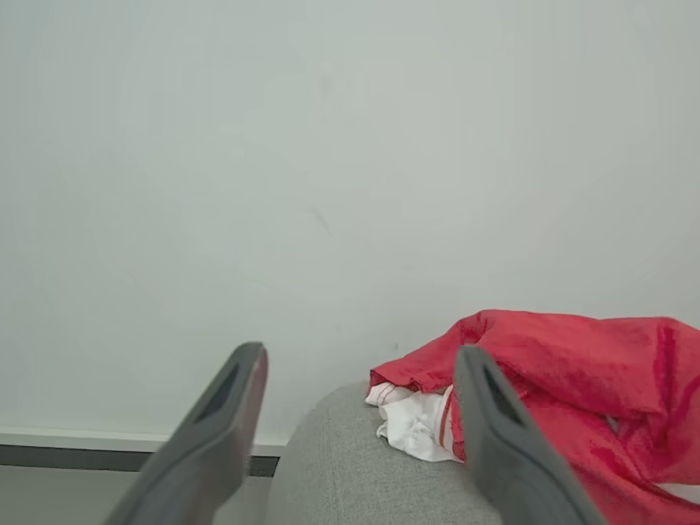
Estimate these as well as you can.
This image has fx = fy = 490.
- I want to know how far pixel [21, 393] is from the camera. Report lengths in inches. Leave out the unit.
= 26.6
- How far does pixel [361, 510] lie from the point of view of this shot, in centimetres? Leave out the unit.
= 30.7
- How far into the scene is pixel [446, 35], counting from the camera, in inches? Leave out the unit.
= 23.3
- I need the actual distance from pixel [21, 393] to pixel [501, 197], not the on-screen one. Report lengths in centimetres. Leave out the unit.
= 73.4
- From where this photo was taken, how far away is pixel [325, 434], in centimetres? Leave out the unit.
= 40.1
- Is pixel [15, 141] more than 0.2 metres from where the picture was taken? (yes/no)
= yes
